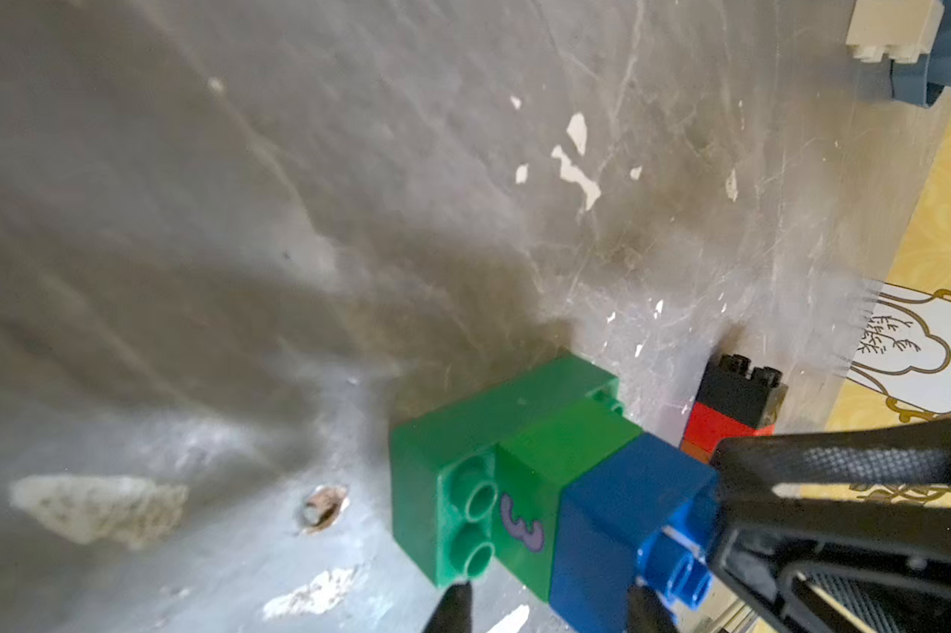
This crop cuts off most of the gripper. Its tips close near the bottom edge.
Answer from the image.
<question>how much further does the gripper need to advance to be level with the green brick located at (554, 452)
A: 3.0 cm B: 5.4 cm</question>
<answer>A</answer>
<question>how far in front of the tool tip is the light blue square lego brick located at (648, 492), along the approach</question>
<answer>2.1 cm</answer>
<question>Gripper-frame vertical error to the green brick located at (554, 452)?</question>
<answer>1.2 cm up</answer>
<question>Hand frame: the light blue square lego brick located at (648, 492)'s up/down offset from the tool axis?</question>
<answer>0.9 cm up</answer>
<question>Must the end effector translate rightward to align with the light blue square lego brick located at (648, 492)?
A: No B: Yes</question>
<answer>B</answer>
